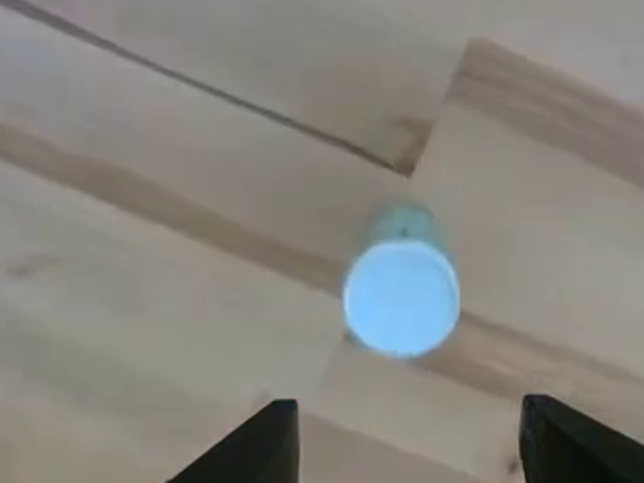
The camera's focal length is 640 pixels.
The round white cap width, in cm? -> 2.5 centimetres.
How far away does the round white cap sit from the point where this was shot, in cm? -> 14.1 centimetres.
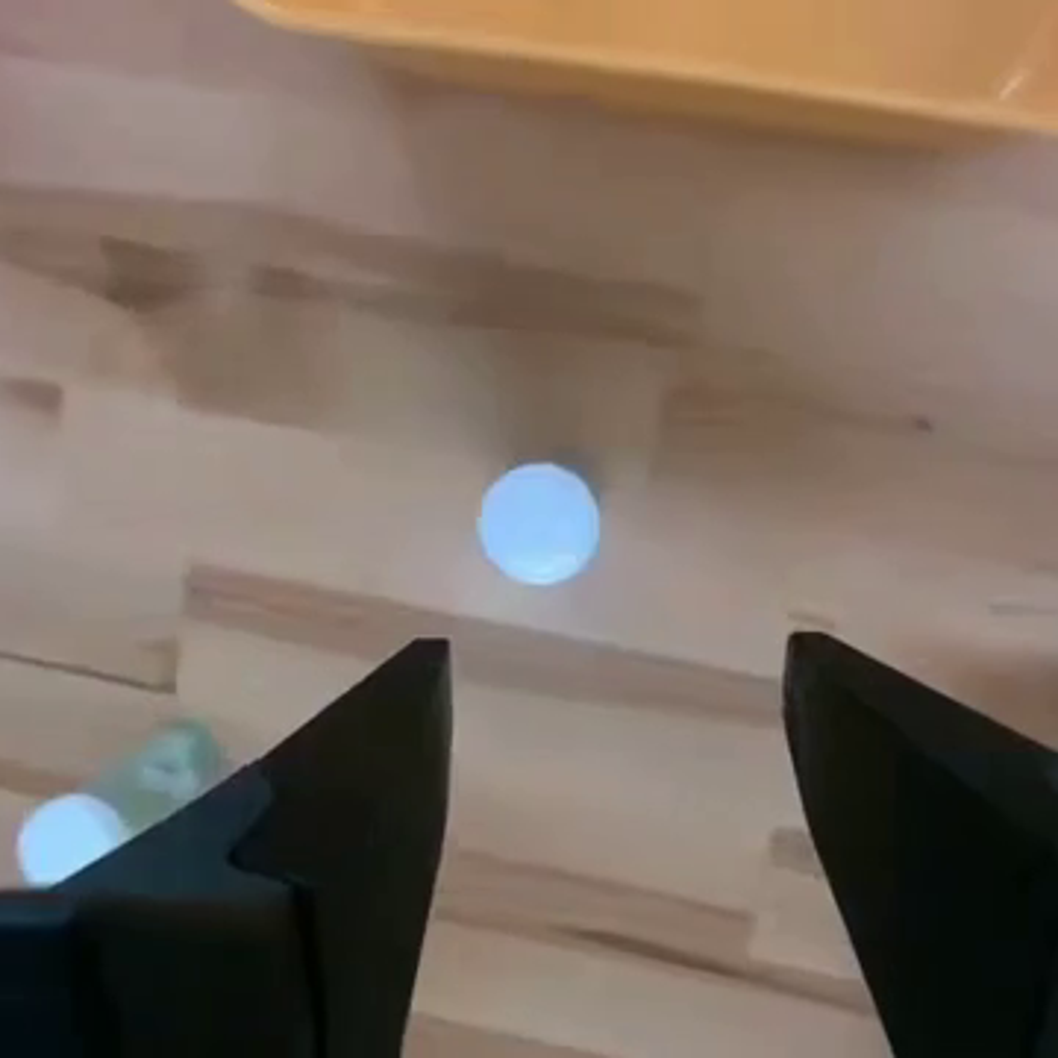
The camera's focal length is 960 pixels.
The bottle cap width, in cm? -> 2.6 centimetres.
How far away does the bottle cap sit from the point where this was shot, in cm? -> 20.9 centimetres.
